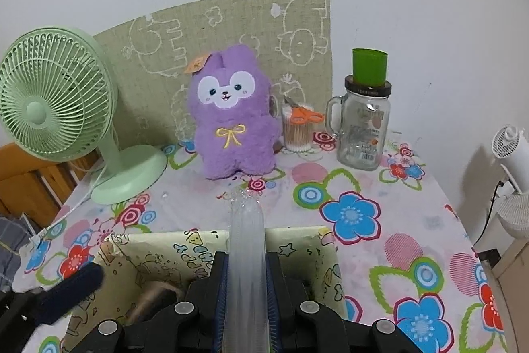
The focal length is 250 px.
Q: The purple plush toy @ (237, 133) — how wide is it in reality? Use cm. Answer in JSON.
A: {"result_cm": 11.8}
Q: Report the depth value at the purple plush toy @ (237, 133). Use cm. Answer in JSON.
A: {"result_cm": 35.8}
